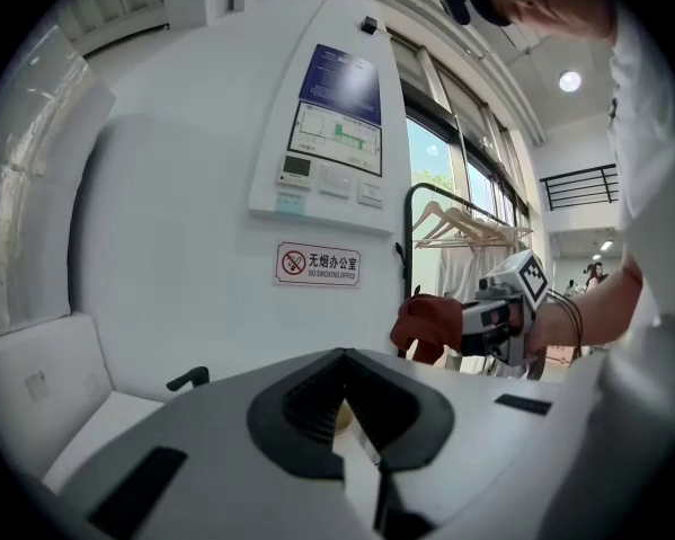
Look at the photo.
### how far between point (x=420, y=256) and point (x=445, y=379)
Report lengths in centimetres. Roughly is fine. Format: JSON
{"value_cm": 88}

### Is point (x=206, y=194) or is point (x=445, y=379) the farther one from the camera? Format: JSON
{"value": "point (x=206, y=194)"}

### Compute the depth of point (x=313, y=210) in camera coordinates. Report lengths in centimetres. Roughly is fine. Format: JSON
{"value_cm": 42}

### Distance from point (x=476, y=270) to point (x=467, y=143)? Report lengths in centimetres. Roughly is fine. Format: JSON
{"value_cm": 152}

### Looking at this photo, is point (x=467, y=143) or point (x=361, y=267) farther from where the picture was taken? Format: JSON
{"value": "point (x=467, y=143)"}

